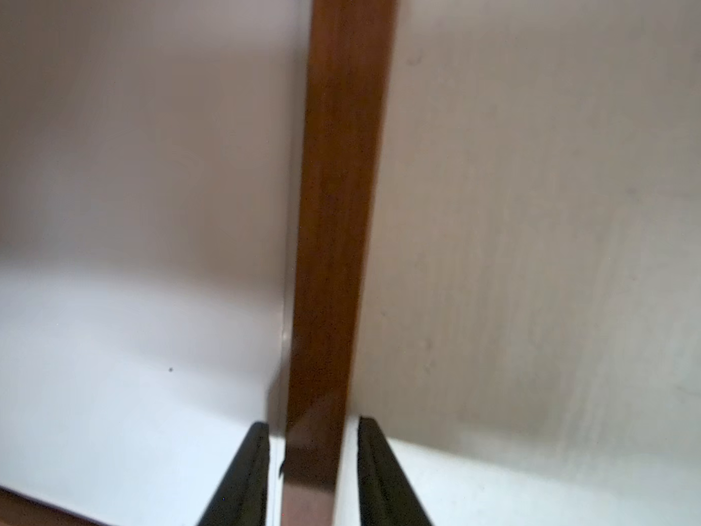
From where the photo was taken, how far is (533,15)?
0.066m

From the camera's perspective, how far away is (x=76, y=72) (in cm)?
7.5

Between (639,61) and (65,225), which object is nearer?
(639,61)

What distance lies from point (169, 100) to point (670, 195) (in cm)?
10.9

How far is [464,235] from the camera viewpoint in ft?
0.265

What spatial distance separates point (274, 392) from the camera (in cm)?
9.8

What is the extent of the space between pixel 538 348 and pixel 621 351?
1.6 cm

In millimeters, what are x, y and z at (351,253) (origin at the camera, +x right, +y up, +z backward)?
(0, 2, -76)

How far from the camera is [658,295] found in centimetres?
8.0

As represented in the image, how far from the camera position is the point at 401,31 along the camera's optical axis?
66 millimetres

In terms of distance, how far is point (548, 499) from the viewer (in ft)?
0.323

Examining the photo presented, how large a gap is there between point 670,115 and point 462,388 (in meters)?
0.068

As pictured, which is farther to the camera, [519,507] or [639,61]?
[519,507]

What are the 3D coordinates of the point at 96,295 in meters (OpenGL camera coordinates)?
(-0.077, -0.009, -0.094)

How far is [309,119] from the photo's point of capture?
0.068 metres

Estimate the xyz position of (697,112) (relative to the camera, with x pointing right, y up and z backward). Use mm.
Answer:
(63, 26, -69)

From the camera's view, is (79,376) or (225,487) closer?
(225,487)

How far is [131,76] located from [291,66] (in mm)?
41

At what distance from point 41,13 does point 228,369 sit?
0.098m

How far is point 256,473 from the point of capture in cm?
7.7

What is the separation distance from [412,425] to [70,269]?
0.353 feet
